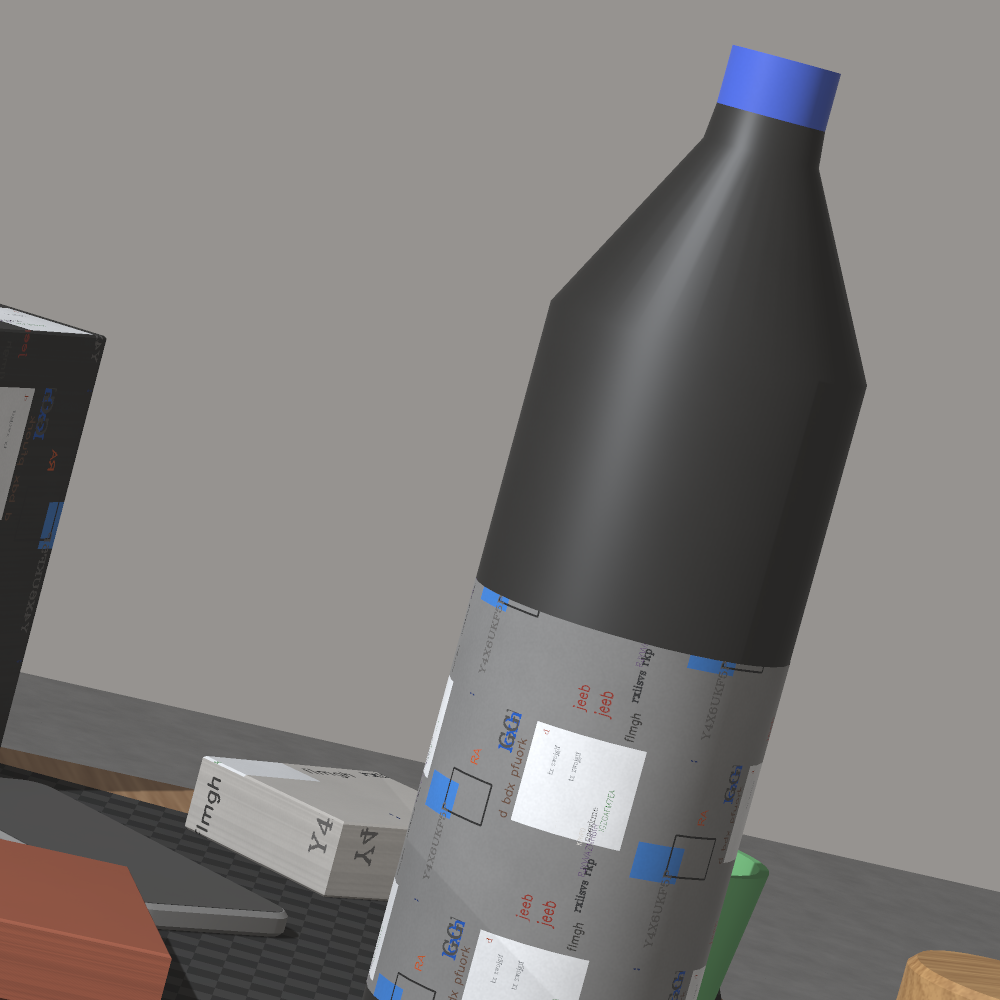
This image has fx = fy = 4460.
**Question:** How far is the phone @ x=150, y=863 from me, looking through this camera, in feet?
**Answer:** 4.8 feet

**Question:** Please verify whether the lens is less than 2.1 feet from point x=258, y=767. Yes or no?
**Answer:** no

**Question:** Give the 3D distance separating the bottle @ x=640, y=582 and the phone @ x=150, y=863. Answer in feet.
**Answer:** 1.1 feet

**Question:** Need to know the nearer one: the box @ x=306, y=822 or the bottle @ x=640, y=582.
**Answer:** the bottle

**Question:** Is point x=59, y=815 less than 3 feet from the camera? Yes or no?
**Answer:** no

